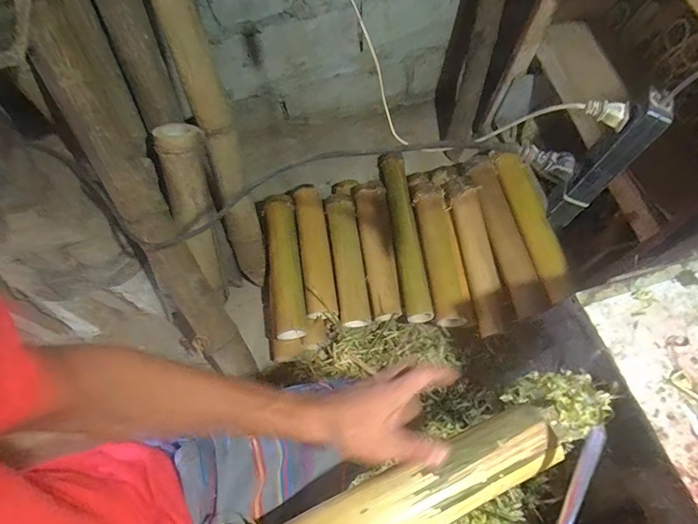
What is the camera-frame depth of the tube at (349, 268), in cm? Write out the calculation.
Edge pixels: (336, 193), (357, 327)
Physical span across the view ~ 33.4 cm
Span in the image = sqrt((357 - 336)**2 + (327 - 193)**2) = 136 px
Focal length ~ 410 px
Depth = focal length * physical span / span in the image = 410 * 33.4 / 136 = 100.7 cm
